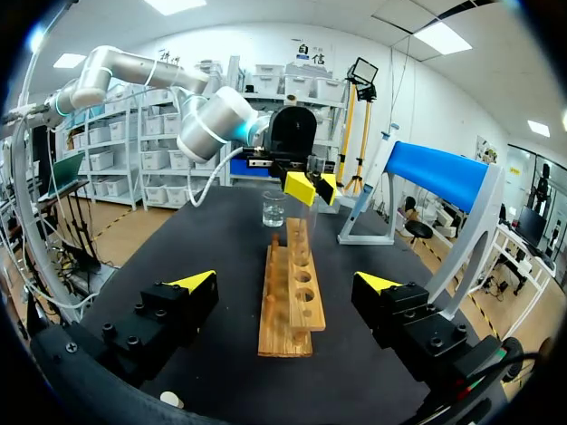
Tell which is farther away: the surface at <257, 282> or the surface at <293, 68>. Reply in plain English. Looks like the surface at <293, 68>.
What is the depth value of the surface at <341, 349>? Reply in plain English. Depth: 0.20 m.
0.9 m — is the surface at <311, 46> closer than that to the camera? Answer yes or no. no
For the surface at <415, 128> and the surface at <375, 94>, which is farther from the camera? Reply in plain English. the surface at <415, 128>
